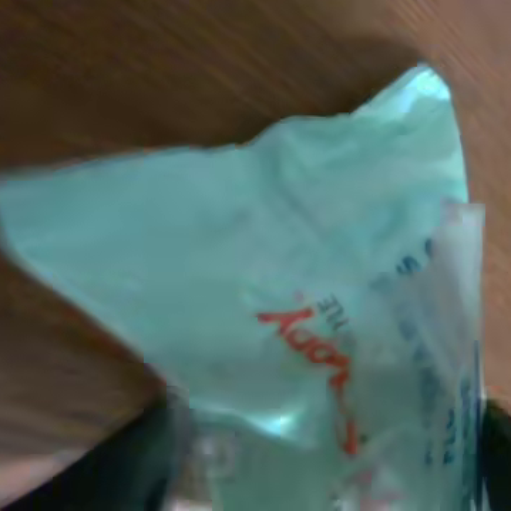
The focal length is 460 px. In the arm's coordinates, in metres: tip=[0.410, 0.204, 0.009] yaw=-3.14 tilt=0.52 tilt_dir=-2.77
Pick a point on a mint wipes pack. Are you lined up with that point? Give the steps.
Mint wipes pack: at (271, 256)
Spot straight below the gripper: (320, 422)
Offset right in the image ~ -0.008 m
Offset up in the image ~ 0.034 m
Image right, in the arm's axes = (cos(yaw), sin(yaw)) = (cos(-3.14), sin(-3.14)) = (-1.000, -0.002)
Image up, in the arm's axes = (-sin(yaw), cos(yaw)) = (0.002, -1.000)
Move = offset right * image right + offset up * image up = -0.008 * (-1.000, -0.002) + 0.034 * (0.002, -1.000) = (0.008, -0.034) m
New position = tip + move = (0.410, 0.204) + (0.008, -0.034) = (0.418, 0.170) m
Distance to move = sqrt(0.008**2 + (-0.034)**2) = 0.035 m
Lined up (within 0.02 m)? 0.035 >= 0.02, so no
